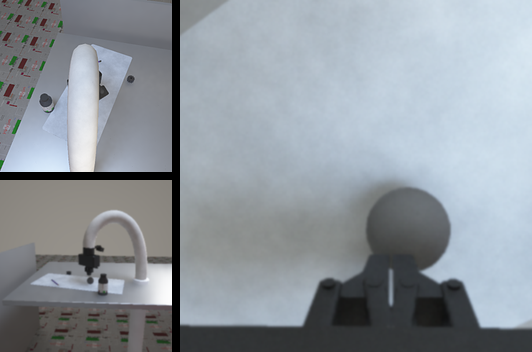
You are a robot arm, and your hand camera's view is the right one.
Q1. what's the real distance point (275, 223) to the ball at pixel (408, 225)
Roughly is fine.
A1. Around 8 cm.

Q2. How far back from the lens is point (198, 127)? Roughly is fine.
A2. Around 18 cm.

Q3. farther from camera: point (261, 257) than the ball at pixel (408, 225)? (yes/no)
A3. Yes.

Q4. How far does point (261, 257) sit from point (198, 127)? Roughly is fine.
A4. Around 8 cm.

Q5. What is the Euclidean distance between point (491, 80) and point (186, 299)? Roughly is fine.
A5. Around 20 cm.

